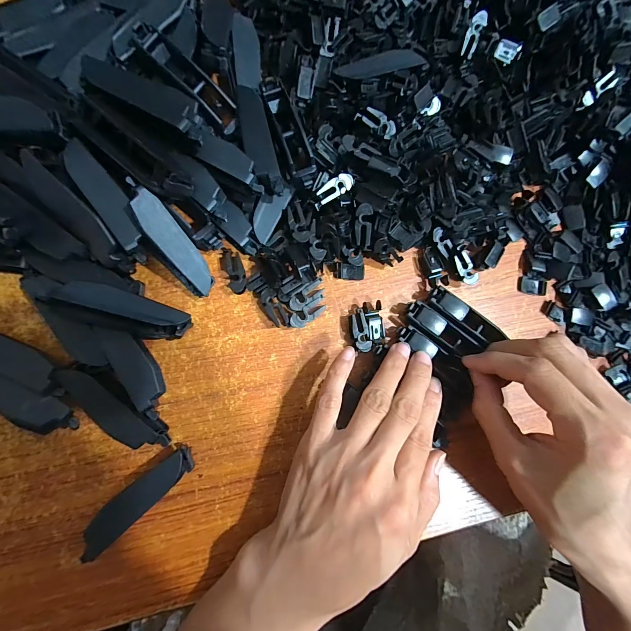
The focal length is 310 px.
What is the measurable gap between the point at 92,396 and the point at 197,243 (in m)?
0.108

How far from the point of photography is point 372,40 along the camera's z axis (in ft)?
0.720

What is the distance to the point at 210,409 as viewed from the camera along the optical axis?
0.201m

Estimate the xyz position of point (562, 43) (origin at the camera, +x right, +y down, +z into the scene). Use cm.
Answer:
(17.2, -19.0, 21.7)

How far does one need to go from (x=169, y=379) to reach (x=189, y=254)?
81mm

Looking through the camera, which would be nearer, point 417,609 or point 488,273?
point 488,273

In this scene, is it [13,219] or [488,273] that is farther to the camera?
[488,273]

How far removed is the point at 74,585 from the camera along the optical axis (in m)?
0.178

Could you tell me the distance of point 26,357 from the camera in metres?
0.177

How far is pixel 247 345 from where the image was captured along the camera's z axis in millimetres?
209

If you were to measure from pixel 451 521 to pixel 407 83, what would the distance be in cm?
30.5

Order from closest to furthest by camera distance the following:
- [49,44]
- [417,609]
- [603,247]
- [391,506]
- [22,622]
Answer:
[391,506], [22,622], [49,44], [603,247], [417,609]

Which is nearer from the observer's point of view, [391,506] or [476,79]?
[391,506]

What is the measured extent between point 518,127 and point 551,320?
5.72 inches

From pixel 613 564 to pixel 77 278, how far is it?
31.4 centimetres

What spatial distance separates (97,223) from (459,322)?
0.226 meters

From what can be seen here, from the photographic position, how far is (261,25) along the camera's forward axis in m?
0.223

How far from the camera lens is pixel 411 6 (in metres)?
0.232

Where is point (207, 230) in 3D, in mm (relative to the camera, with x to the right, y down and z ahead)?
(-67, -53, 192)

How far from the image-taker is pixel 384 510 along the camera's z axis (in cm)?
14.8

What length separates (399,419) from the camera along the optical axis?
169mm

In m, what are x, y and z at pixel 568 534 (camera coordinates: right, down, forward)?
(0.123, 0.106, 0.151)

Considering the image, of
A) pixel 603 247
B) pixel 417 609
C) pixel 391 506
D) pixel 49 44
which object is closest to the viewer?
pixel 391 506
